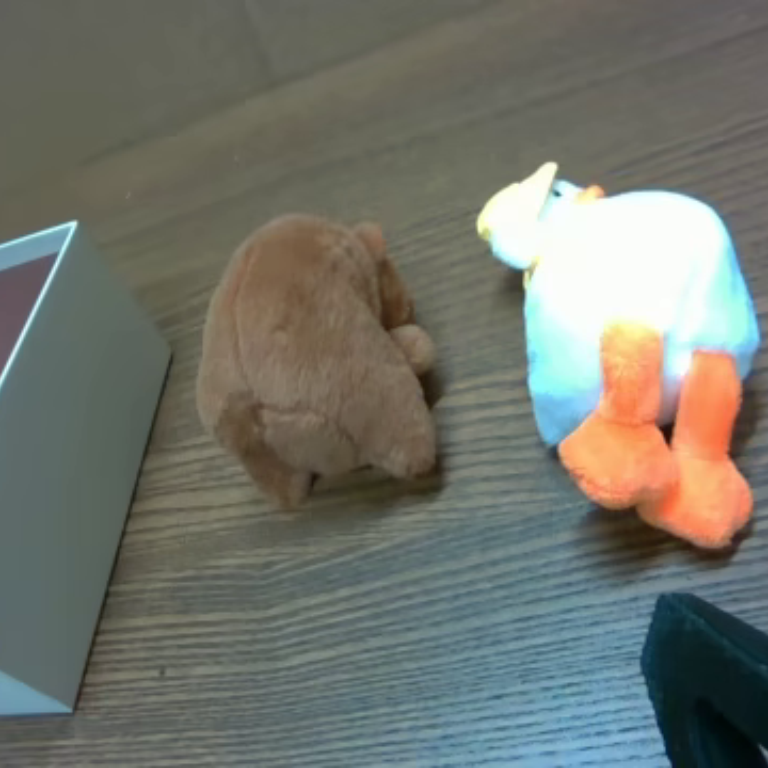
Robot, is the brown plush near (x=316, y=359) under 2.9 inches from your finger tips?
No.
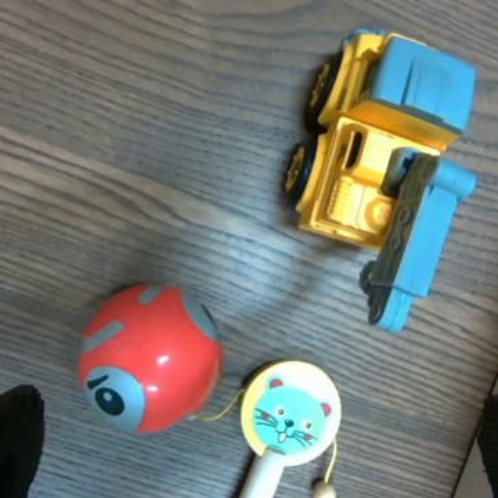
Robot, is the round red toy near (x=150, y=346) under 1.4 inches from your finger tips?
No.
